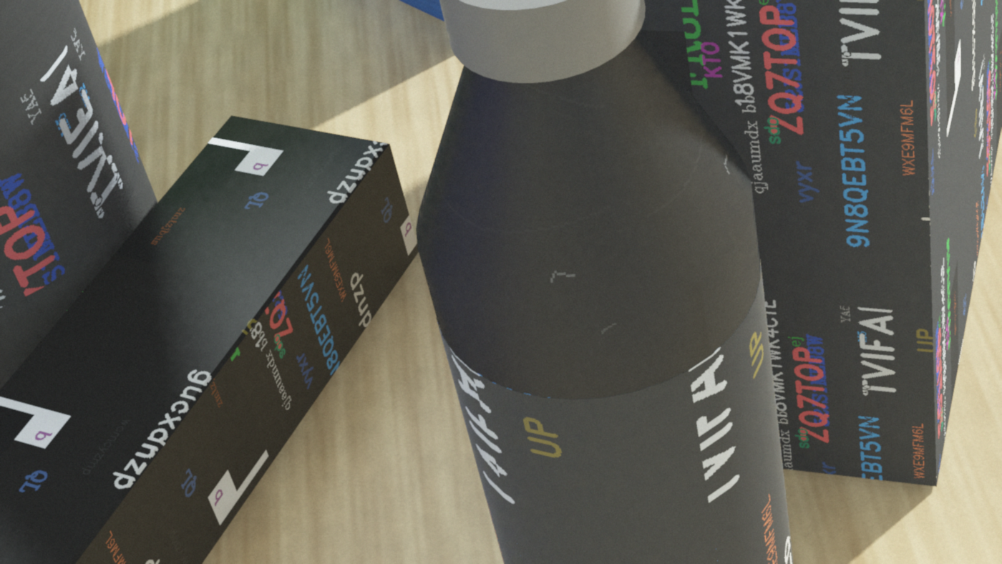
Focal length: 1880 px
**Question:** Under 10 centimetres from the camera, the spot at pixel <830, 78>?
**Answer:** No.

**Question:** Report the point-to-point distance between the spot at pixel <830, 78> and the spot at pixel <820, 316>. Report lengths in cm. Round it. Write numbers in words.
**Answer:** Six centimetres.

**Question:** Distance from camera to the spot at pixel <159, 321>: does it exceed 100 centimetres?
**Answer:** No.

**Question:** The spot at pixel <981, 238> is how far from the spot at pixel <482, 163>? Report lengths in cm. Round it. Write numbers in words.
**Answer:** Twenty centimetres.

**Question:** the camera and the spot at pixel <950, 138> less than 60 centimetres apart?
**Answer:** Yes.

